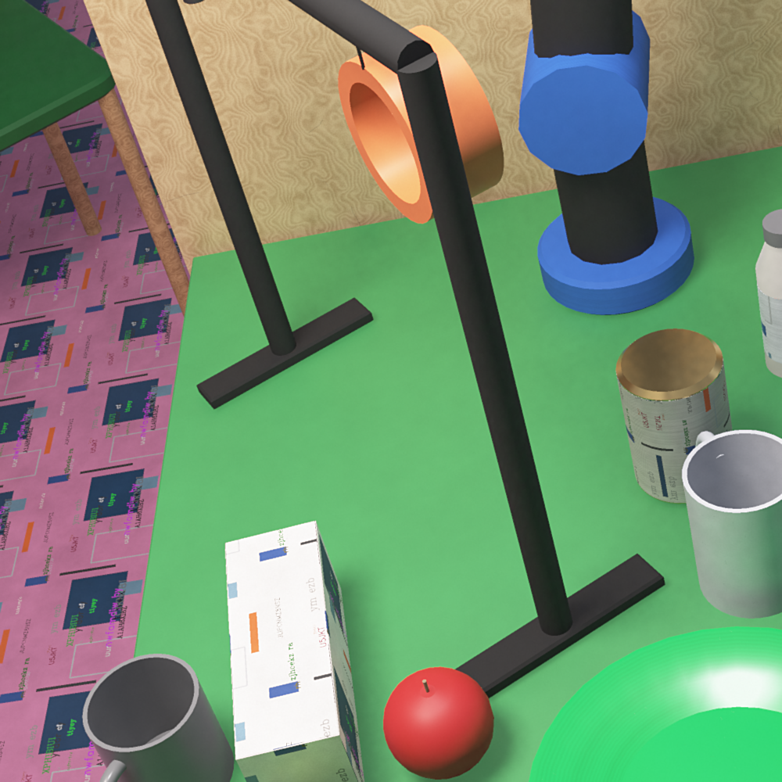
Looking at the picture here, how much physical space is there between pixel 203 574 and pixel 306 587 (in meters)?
0.162

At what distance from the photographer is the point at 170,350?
2.596m

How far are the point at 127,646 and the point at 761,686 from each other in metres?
1.234

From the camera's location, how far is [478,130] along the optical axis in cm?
91.9

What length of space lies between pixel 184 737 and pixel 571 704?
9.76 inches

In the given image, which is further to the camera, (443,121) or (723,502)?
(723,502)

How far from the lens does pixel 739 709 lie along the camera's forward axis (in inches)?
41.66

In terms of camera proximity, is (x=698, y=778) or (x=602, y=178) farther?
(x=602, y=178)

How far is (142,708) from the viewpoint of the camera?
3.712 ft

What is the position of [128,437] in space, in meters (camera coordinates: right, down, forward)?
(-0.386, 0.069, 2.461)

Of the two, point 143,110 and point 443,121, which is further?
point 143,110

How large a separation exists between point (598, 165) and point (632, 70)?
3.09 inches

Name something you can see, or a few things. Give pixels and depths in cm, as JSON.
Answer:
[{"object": "box", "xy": [290, 661], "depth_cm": 108.0}]

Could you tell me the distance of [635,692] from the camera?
1.076m

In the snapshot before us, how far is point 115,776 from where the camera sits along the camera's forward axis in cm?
105.0

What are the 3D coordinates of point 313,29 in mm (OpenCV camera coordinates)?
(-67, -310, 1431)

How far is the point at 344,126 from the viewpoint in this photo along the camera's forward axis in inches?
58.85

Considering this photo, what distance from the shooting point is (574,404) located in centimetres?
131.0
